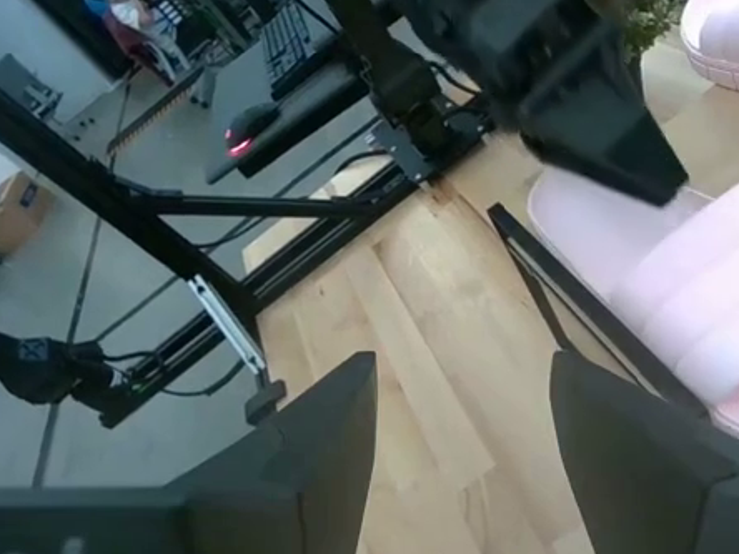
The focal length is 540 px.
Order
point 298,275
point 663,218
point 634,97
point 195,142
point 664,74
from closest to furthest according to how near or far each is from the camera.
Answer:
point 634,97
point 663,218
point 664,74
point 298,275
point 195,142

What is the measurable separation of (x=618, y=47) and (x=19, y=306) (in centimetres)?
539.0

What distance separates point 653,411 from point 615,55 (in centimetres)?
18.7

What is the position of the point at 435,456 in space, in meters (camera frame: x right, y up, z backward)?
(0.062, -0.167, -0.500)

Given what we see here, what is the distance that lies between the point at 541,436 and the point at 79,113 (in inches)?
271.93

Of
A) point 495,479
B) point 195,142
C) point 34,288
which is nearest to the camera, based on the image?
point 495,479

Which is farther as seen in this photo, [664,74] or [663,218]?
[664,74]

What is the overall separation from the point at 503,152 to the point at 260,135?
1.760ft

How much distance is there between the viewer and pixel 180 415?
2.471 metres

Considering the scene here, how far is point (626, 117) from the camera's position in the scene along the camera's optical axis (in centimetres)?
22.3

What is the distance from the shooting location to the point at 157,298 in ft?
10.775

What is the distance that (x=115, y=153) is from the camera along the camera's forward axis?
528.8cm

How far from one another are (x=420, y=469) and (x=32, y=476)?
3.121 metres

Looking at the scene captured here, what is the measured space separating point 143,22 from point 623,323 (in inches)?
210.80

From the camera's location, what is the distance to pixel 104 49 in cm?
575.9

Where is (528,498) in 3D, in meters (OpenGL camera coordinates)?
(0.129, -0.179, -0.425)

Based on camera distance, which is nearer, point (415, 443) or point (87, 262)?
point (415, 443)

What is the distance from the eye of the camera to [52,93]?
235.62 inches

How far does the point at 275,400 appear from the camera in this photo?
26.78 inches

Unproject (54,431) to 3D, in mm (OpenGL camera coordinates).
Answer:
(-1699, -841, -3083)

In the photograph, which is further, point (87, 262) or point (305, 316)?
point (87, 262)

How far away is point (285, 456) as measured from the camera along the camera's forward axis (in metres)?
0.065

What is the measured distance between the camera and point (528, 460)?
44.4 cm
